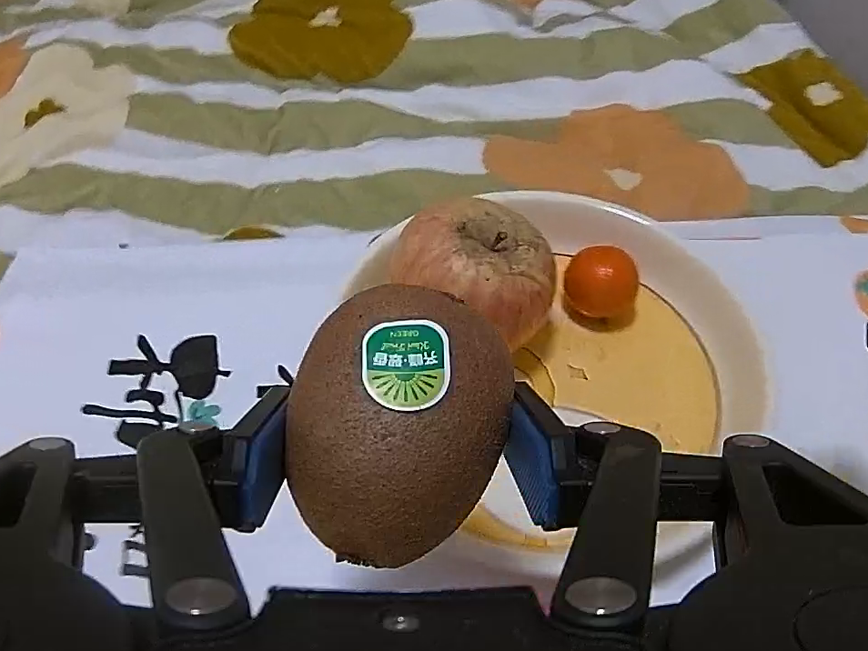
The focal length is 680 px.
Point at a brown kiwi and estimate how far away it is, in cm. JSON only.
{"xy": [399, 422], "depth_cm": 12.1}
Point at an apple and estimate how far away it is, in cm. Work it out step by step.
Position in the image: (474, 265)
Edge pixels: (408, 220), (552, 302)
Size in pixels = sqrt((552 - 408)^2 + (302 - 220)^2) = 166 px
Physical size ≈ 6.7 cm
Distance from the camera = focal length * physical size / size in pixels = 680 * 6.7 / 166 = 27.4 cm
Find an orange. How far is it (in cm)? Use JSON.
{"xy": [601, 283], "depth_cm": 29.9}
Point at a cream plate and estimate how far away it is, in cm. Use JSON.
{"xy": [741, 335], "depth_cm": 27.9}
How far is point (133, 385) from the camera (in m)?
0.298
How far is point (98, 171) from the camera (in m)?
0.703
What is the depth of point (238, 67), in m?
0.842
